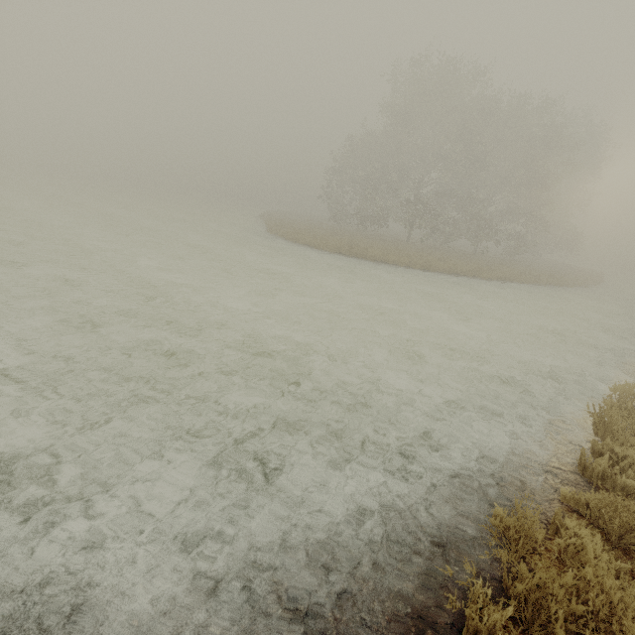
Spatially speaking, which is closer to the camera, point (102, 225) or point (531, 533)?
point (531, 533)

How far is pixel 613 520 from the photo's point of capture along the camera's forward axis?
347 cm

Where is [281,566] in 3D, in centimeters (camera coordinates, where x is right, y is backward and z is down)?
(-34, -294, 230)

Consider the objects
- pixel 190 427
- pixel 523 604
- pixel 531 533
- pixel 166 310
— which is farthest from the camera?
pixel 166 310

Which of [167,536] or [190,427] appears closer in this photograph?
[167,536]

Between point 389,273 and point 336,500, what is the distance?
52.1ft

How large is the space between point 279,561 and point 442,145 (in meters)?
33.4

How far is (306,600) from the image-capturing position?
2684mm

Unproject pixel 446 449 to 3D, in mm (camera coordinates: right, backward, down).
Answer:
(1977, -4848, 2022)

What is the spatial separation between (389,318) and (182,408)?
7721mm

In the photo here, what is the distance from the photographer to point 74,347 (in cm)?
612

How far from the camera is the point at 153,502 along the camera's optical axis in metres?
3.41

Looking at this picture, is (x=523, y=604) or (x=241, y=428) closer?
(x=523, y=604)

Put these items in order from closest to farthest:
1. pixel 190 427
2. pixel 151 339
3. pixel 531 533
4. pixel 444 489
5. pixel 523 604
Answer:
pixel 523 604, pixel 531 533, pixel 444 489, pixel 190 427, pixel 151 339

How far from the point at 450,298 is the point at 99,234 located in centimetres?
1765

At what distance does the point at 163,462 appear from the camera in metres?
3.92

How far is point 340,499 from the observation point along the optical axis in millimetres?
3756

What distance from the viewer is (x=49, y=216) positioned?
1836 centimetres

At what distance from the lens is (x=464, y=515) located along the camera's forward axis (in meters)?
3.70

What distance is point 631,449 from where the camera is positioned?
4.61 meters
